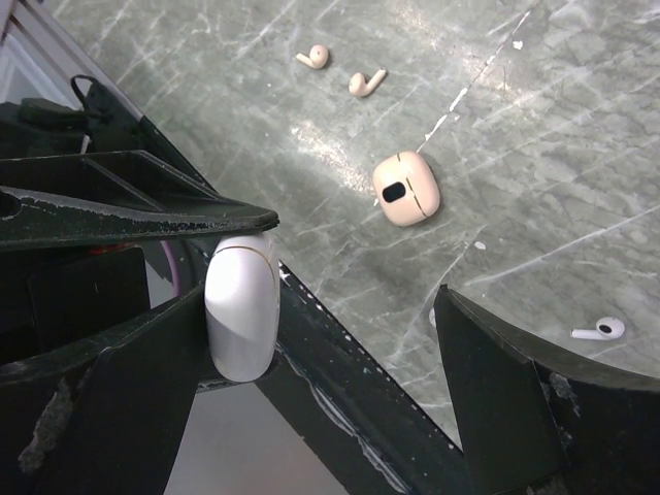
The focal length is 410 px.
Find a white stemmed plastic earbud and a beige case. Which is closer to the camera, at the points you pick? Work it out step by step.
White stemmed plastic earbud: at (611, 329), depth ~ 26.2 cm
Beige case: at (404, 183), depth ~ 30.1 cm
Comparison: 26.2 < 30.1
Closer to the camera: white stemmed plastic earbud
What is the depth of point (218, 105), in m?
0.401
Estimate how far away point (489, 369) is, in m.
0.097
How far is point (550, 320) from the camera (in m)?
0.289
